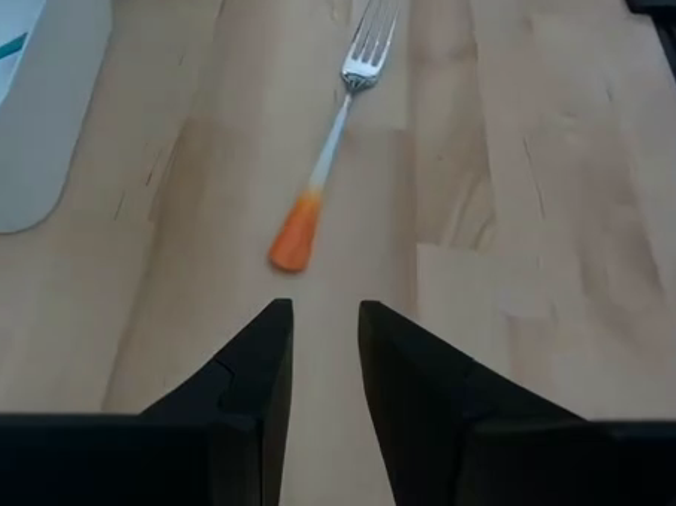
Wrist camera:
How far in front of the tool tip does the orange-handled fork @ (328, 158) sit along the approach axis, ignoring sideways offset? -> Roughly 7.2 inches.
